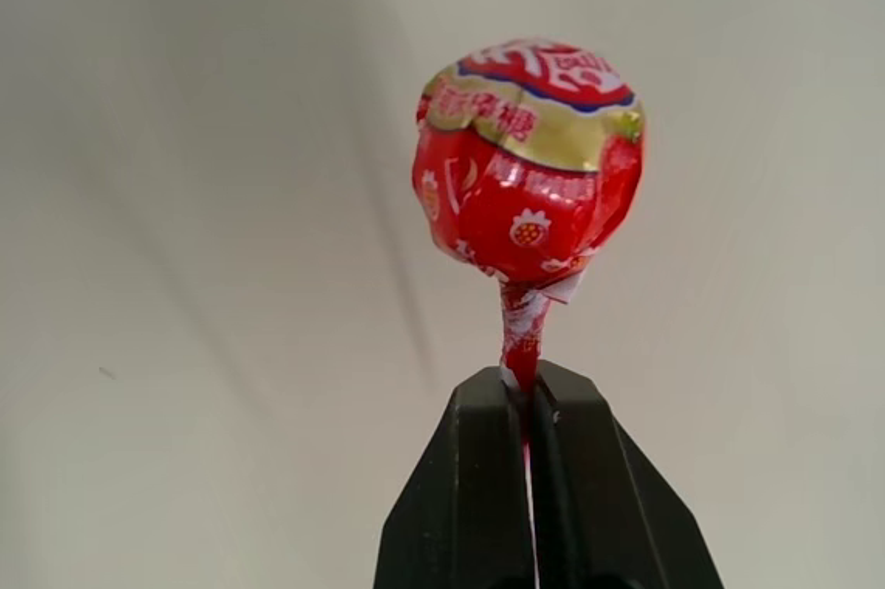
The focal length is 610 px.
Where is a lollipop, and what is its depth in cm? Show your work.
Pixel: (532, 127)
Edges: (419, 146), (601, 246)
Apparent span = sqrt((601 - 419)**2 + (246 - 146)**2) = 208 px
Physical span ~ 2.6 cm
Depth = focal length * physical span / apparent span = 610 * 2.6 / 208 = 7.6 cm
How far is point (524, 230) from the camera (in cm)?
7.3
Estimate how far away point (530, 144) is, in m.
0.071
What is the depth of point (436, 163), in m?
0.076
